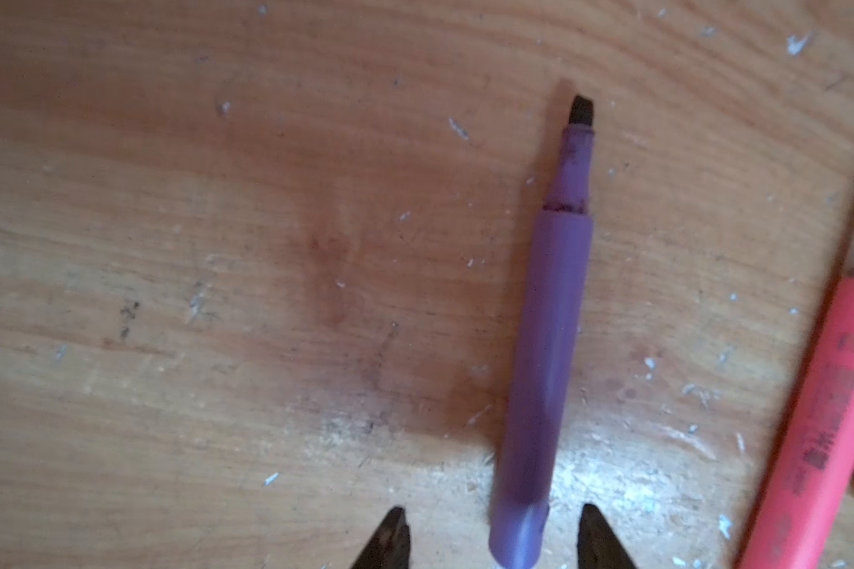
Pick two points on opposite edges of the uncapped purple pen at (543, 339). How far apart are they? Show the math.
Physical size ≈ 1.5 cm
Edges: (517, 335), (575, 344)
Size in the image = √((575 - 517)² + (344 - 335)²) = 59 px
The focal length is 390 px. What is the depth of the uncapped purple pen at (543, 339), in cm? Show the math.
Distance from the camera = focal length · physical size / size in the image = 390 · 1.5 / 59 = 9.9 cm
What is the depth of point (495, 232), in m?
0.108
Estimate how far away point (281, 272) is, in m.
0.110
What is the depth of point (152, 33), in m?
0.099
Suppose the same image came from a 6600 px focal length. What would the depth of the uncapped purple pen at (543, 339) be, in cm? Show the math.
Distance from the camera = focal length · physical size / size in the image = 6600 · 1.5 / 59 = 167.8 cm
